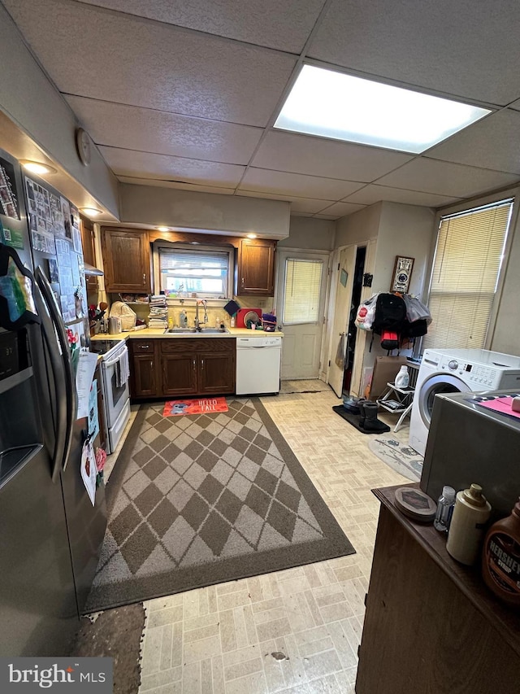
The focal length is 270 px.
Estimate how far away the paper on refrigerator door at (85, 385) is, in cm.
116.7
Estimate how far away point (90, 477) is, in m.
1.257
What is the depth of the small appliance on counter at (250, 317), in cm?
399.0
